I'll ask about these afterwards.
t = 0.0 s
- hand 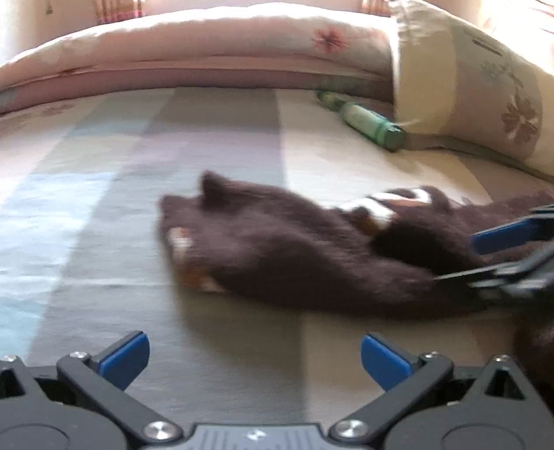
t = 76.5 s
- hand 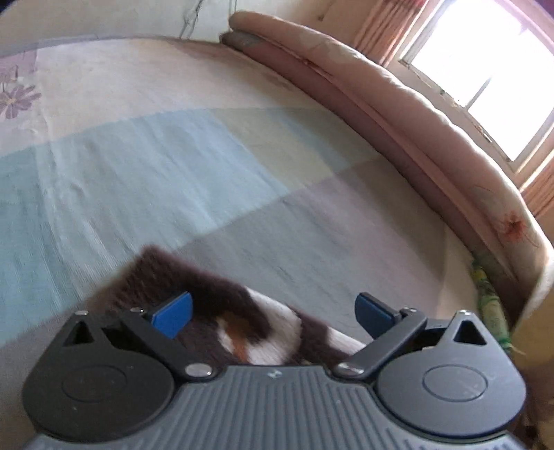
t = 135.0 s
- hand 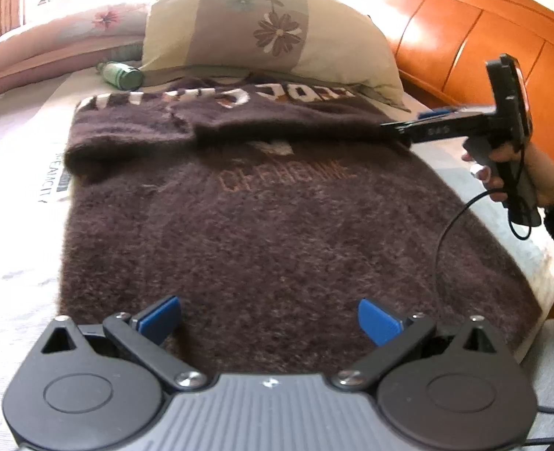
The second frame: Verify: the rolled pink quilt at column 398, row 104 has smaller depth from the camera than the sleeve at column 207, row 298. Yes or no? no
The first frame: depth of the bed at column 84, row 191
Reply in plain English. Roughly 0.381m from the viewpoint.
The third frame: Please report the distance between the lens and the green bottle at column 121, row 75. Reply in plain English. That's 0.390m.
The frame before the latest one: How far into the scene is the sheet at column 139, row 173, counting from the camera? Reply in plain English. That's 0.201m.
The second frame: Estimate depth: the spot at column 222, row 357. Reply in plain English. Roughly 0.139m from the viewpoint.
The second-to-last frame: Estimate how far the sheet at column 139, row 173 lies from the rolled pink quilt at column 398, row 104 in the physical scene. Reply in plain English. 0.558m or so.
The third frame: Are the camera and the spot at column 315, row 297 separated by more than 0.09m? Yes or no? yes
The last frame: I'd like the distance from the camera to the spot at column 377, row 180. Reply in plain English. 0.291m, roughly.
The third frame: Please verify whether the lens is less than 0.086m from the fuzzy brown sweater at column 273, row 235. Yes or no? no
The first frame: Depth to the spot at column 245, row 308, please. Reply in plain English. Depth: 0.269m.
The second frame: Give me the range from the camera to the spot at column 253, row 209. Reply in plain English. It's 0.240m away.
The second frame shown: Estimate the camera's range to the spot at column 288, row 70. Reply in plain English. Its depth is about 0.635m.
